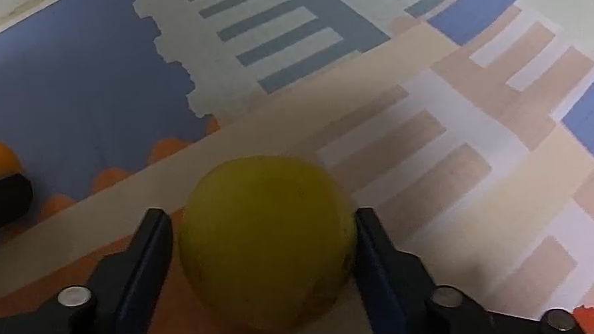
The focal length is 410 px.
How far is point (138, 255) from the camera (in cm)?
9.2
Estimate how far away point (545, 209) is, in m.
0.119
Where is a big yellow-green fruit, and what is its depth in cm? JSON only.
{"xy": [266, 236], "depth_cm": 9.2}
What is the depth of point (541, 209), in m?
0.119
